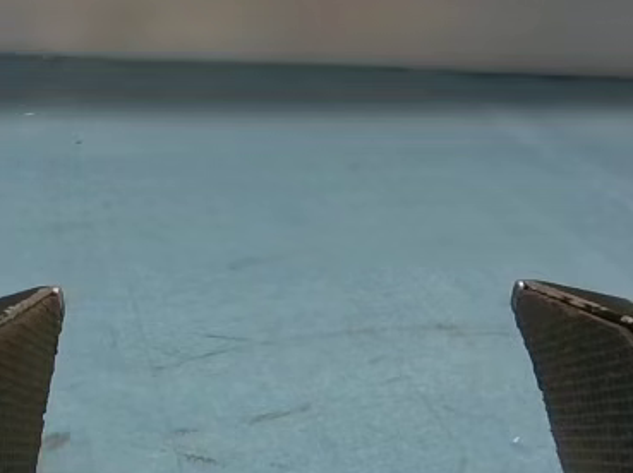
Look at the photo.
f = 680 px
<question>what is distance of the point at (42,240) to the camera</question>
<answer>12.3 in</answer>
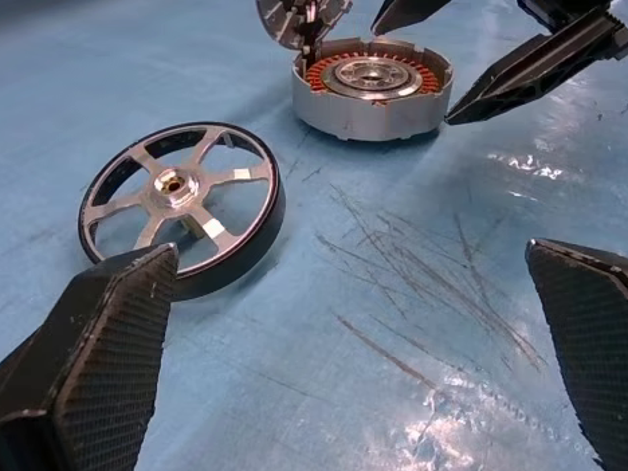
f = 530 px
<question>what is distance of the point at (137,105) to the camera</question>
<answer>12.6 in</answer>
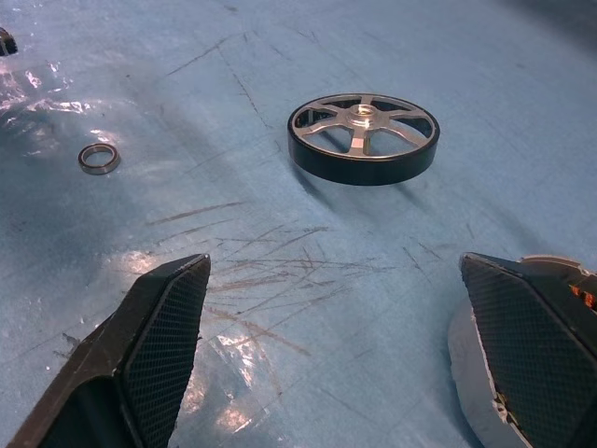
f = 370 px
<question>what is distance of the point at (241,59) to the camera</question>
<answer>10.7 in</answer>
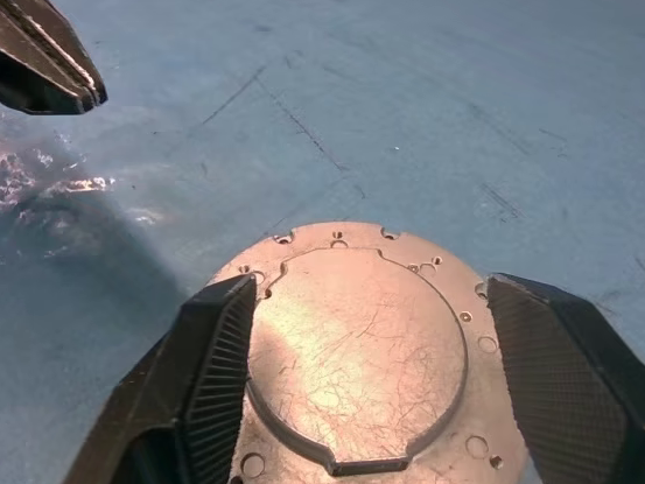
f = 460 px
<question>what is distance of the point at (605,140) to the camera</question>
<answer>9.5 in</answer>
